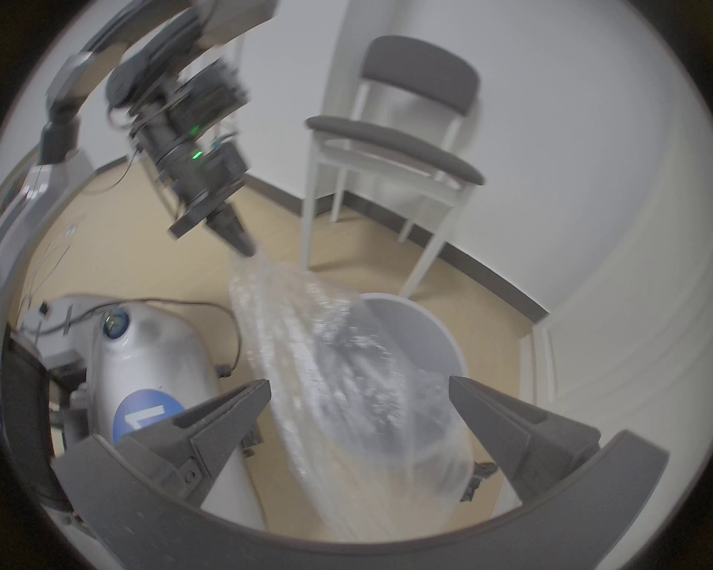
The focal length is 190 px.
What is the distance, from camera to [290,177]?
2.569ft

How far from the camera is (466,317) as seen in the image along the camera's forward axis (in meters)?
0.664

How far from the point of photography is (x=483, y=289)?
81.3 cm

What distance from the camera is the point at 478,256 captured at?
78.0 cm

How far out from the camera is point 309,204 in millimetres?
440

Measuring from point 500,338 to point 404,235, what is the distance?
59.4cm

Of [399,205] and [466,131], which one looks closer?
[466,131]

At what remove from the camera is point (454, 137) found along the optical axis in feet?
1.901

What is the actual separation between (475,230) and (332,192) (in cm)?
66.5

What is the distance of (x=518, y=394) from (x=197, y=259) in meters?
1.180

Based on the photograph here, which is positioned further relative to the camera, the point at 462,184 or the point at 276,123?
the point at 276,123

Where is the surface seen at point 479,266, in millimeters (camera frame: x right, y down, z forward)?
(558, -87, 796)

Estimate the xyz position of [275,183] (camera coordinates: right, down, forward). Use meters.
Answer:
(-0.405, -0.497, 0.838)

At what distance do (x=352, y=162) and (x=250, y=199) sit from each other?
0.763 m

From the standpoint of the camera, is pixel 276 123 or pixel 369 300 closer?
pixel 369 300

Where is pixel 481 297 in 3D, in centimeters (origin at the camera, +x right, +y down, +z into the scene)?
(55.0, 5.2, 77.2)

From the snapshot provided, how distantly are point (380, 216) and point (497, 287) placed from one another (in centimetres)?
66.3

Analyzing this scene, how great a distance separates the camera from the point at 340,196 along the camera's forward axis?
775mm

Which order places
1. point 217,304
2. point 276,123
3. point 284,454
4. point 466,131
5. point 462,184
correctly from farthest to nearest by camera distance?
point 276,123 > point 466,131 > point 217,304 > point 462,184 > point 284,454

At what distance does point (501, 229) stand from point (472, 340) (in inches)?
18.59

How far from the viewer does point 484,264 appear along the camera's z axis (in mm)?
778

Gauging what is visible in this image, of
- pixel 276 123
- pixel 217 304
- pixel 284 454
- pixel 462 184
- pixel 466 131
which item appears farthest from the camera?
pixel 276 123

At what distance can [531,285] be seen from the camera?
0.695 meters
